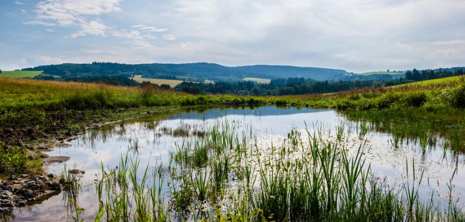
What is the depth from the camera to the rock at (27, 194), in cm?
559.4
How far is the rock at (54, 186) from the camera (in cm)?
611.7
